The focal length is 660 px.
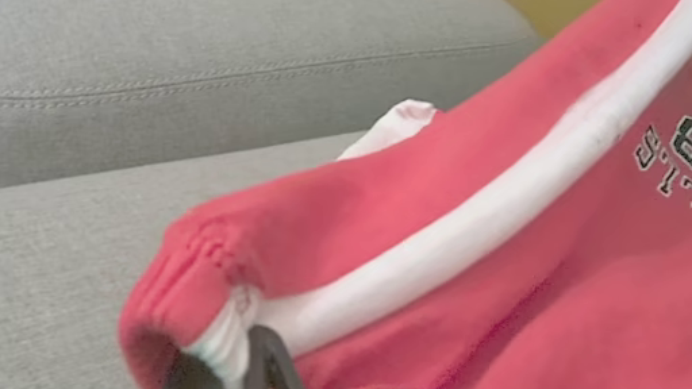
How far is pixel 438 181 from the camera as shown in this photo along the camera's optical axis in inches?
6.52

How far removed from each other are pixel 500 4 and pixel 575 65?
1.598 feet

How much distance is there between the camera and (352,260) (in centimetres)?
14.1

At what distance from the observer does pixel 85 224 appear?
220mm

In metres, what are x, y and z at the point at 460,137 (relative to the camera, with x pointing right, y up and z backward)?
(0.028, 0.014, -0.179)

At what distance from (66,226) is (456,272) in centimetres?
13.9

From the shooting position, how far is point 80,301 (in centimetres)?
18.3

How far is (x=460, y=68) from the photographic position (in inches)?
22.86

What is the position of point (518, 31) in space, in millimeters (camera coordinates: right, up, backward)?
(148, 140, -644)

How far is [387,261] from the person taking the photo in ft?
0.461

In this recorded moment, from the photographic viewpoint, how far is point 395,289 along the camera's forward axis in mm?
137

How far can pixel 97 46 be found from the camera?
1.347ft

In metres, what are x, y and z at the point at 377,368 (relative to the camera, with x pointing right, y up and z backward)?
(0.006, -0.035, -0.132)

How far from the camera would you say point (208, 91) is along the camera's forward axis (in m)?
0.440
